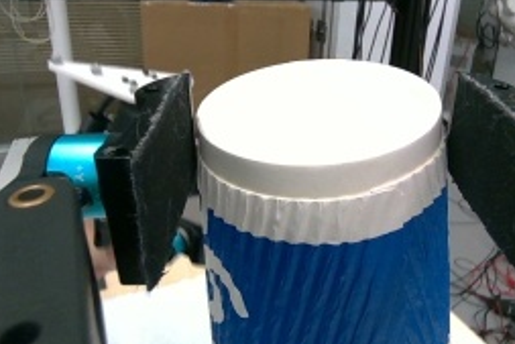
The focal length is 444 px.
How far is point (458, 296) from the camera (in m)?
1.578
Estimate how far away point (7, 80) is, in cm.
227.8
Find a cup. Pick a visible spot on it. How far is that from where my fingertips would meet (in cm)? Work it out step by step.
Where the fingertips would meet: pixel (322, 155), depth ≈ 11.2 cm
Cup: pixel (324, 222), depth ≈ 8.0 cm
Ahead = object depth - fingertip depth = 8.0 - 11.2 = -3.2 cm
Right of the fingertips ≈ -0.2 cm
Down from the fingertips ≈ 1.0 cm
Distance = √(ahead² + right² + down²) = √((-3.2)² + (-0.2)² + 1.0²) = 3.4 cm
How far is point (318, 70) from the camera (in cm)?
12.8
